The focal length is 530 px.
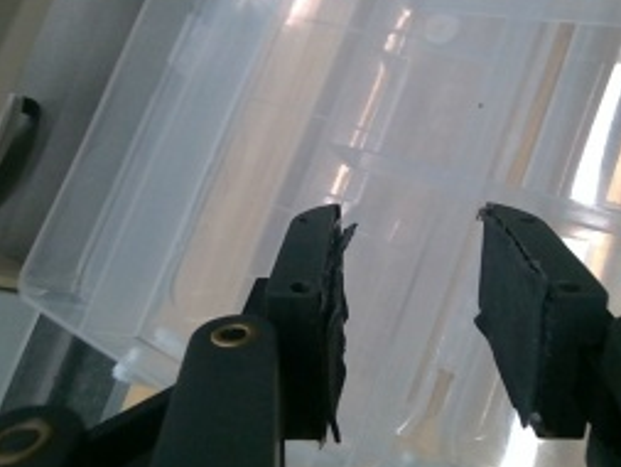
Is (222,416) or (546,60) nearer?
(222,416)

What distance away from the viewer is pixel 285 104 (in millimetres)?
426

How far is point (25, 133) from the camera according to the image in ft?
5.592

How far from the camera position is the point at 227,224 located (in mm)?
424

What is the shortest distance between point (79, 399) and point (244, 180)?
1.105 metres

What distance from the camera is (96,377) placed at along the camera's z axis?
1312mm

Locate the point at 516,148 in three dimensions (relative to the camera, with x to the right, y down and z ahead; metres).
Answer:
(0.130, -0.054, 0.325)

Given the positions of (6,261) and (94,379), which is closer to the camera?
(94,379)

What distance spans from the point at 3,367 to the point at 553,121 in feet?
4.534

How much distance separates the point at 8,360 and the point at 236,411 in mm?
1475

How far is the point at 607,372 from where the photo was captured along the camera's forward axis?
0.216 ft

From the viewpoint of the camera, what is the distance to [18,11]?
118.8cm

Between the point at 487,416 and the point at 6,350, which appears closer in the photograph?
the point at 487,416

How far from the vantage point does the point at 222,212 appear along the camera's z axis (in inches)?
16.92

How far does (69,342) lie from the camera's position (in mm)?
1386

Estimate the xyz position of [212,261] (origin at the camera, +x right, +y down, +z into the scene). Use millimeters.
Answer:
(-75, 21, 421)

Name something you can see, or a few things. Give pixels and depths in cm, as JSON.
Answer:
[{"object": "ribbed lid", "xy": [600, 109], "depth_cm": 30.3}]

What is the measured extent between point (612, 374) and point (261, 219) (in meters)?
0.354
